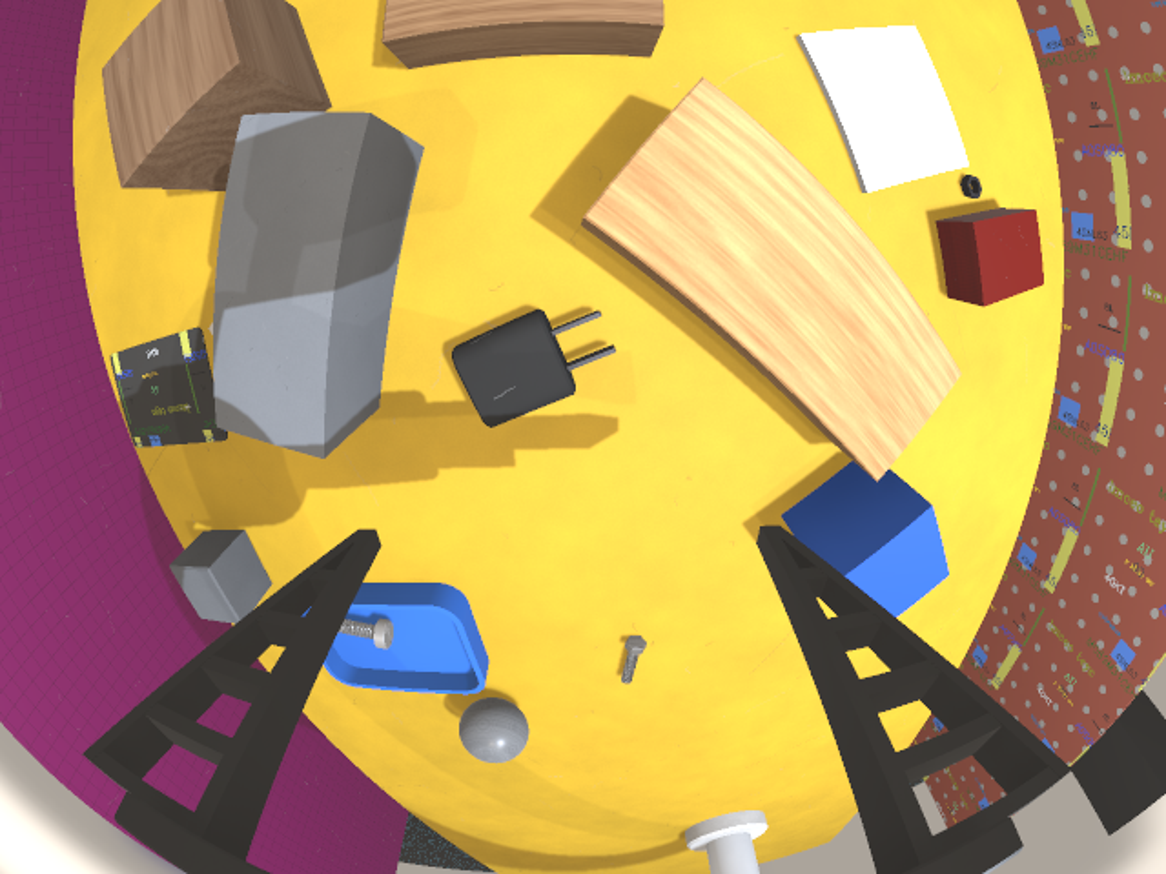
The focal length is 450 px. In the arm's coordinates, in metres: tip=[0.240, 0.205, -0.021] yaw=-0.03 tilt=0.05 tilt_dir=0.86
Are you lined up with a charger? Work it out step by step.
Charger: at (520, 366)
Going straight down, the gripper lands at: (567, 427)
Offset right in the image ≈ -0.014 m
Offset up in the image ≈ 0.028 m
Image right, in the arm's axes = (cos(yaw), sin(yaw)) = (cos(-0.03), sin(-0.03)) = (1.000, -0.030)
Image up, in the arm's axes = (-sin(yaw), cos(yaw)) = (0.030, 1.000)
Move = offset right * image right + offset up * image up = -0.014 * (1.000, -0.030) + 0.028 * (0.030, 1.000) = (-0.013, 0.028) m
Goal = tip + move = (0.240, 0.205) + (-0.013, 0.028) = (0.227, 0.233) m
Length of the move = sqrt((-0.013)^2 + 0.028^2) = 0.031 m
Lined up (within 0.02 m)? 0.031 >= 0.02, so no
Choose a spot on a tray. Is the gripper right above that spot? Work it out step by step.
Tray: at (416, 641)
Going straight down, the gripper lands at: (567, 427)
Offset right in the image ≈ -0.083 m
Offset up in the image ≈ -0.116 m
Image right, in the arm's axes = (cos(yaw), sin(yaw)) = (cos(-0.03), sin(-0.03)) = (1.000, -0.030)
Image up, in the arm's axes = (-sin(yaw), cos(yaw)) = (0.030, 1.000)
Move = offset right * image right + offset up * image up = -0.083 * (1.000, -0.030) + (-0.116) * (0.030, 1.000) = (-0.086, -0.114) m
Goal = tip + move = (0.240, 0.205) + (-0.086, -0.114) = (0.154, 0.091) m
Length of the move = sqrt((-0.086)^2 + (-0.114)^2) = 0.143 m
Lined up (within 0.02 m)? 0.143 >= 0.02, so no
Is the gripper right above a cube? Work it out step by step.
Cube: at (873, 536)
Going straight down, the gripper lands at: (567, 427)
Offset right in the image ≈ 0.111 m
Offset up in the image ≈ -0.029 m
Image right, in the arm's axes = (cos(yaw), sin(yaw)) = (cos(-0.03), sin(-0.03)) = (1.000, -0.030)
Image up, in the arm's axes = (-sin(yaw), cos(yaw)) = (0.030, 1.000)
Move = offset right * image right + offset up * image up = 0.111 * (1.000, -0.030) + (-0.029) * (0.030, 1.000) = (0.110, -0.032) m
Goal = tip + move = (0.240, 0.205) + (0.110, -0.032) = (0.350, 0.173) m
Length of the move = sqrt(0.110^2 + (-0.032)^2) = 0.115 m
Lined up (within 0.02 m)? 0.115 >= 0.02, so no
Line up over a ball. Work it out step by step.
Ball: at (494, 731)
Going straight down, the gripper lands at: (567, 427)
Offset right in the image ≈ -0.043 m
Offset up in the image ≈ -0.156 m
Image right, in the arm's axes = (cos(yaw), sin(yaw)) = (cos(-0.03), sin(-0.03)) = (1.000, -0.030)
Image up, in the arm's axes = (-sin(yaw), cos(yaw)) = (0.030, 1.000)
Move = offset right * image right + offset up * image up = -0.043 * (1.000, -0.030) + (-0.156) * (0.030, 1.000) = (-0.048, -0.155) m
Goal = tip + move = (0.240, 0.205) + (-0.048, -0.155) = (0.192, 0.050) m
Length of the move = sqrt((-0.048)^2 + (-0.155)^2) = 0.162 m
Lined up before moving (within 0.02 m)? 0.162 >= 0.02, so no
